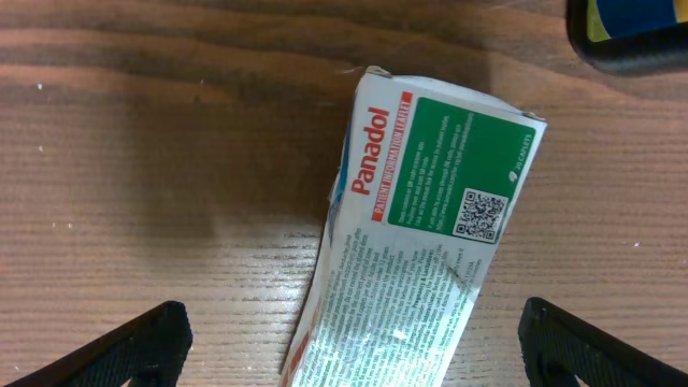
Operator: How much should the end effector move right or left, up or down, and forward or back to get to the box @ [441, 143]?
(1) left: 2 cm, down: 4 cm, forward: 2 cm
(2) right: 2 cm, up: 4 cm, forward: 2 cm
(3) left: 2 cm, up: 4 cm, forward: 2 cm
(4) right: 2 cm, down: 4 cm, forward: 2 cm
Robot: (2)
